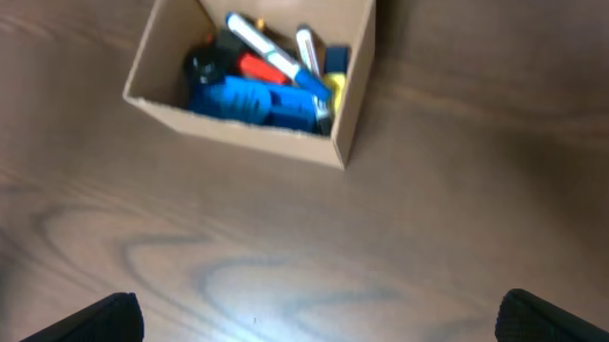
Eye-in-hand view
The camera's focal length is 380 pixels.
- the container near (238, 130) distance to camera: 32.6 cm.
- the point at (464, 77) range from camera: 38.4 cm.
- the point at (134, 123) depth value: 43.9 cm.
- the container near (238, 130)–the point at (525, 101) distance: 28.1 cm.
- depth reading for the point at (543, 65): 37.3 cm.
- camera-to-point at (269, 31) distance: 42.4 cm.
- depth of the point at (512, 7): 39.1 cm.
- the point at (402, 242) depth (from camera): 35.9 cm.
